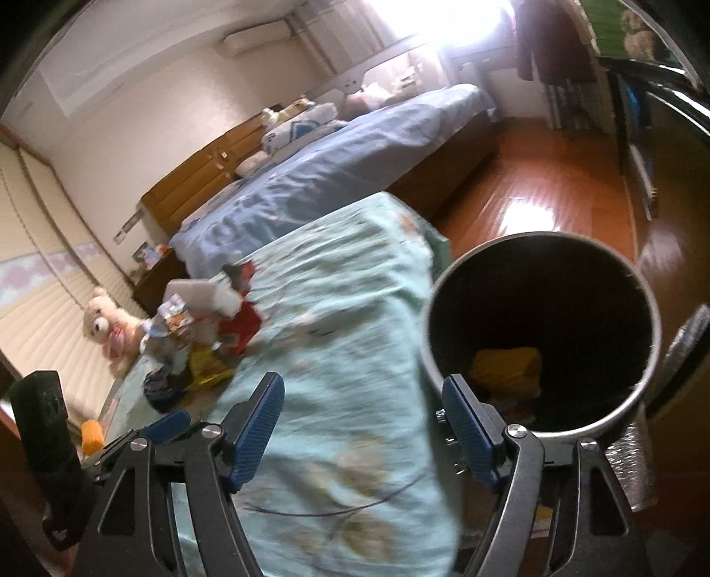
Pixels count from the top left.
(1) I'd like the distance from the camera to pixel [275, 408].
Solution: 4.2 in
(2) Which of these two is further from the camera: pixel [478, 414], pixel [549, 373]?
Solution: pixel [549, 373]
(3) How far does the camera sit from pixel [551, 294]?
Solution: 9.5 in
